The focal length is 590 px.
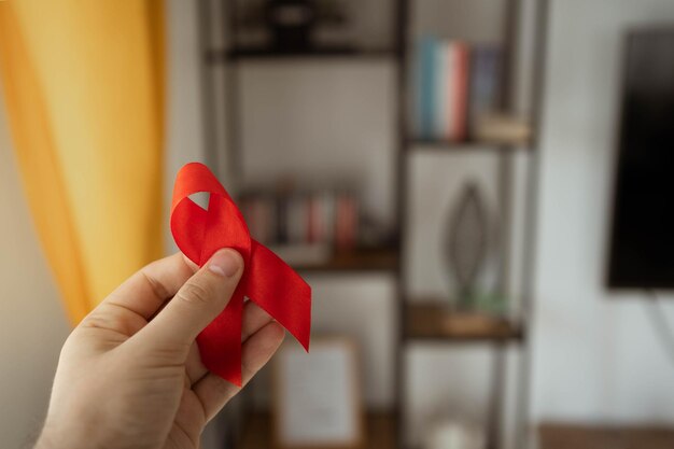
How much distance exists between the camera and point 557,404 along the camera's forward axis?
2.05m

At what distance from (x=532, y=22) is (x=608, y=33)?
0.23 metres

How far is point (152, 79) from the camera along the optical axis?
111 centimetres

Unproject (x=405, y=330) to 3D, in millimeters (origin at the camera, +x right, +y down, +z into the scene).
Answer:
(202, 312, 1748)

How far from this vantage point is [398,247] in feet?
5.60

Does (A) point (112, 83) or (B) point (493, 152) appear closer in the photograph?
(A) point (112, 83)

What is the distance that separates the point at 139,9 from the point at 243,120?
2.81 ft

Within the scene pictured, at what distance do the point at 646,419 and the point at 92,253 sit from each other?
6.43 ft

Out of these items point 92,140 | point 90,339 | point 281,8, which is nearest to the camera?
point 90,339

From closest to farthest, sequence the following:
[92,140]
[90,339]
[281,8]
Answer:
[90,339]
[92,140]
[281,8]

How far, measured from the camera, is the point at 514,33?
5.96 feet

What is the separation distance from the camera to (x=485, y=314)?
1827 millimetres

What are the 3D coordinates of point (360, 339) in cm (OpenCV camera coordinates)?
(8, 40, 205)

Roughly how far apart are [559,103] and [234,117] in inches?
40.3

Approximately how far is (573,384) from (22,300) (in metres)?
1.85

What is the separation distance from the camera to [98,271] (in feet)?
2.77

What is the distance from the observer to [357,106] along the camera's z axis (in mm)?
1875

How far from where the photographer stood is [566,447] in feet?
6.05

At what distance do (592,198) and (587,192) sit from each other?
3 cm

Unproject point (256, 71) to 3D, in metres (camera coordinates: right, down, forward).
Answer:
(-0.25, -0.48, 1.87)

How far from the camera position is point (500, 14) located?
71.7 inches

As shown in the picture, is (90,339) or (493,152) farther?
(493,152)
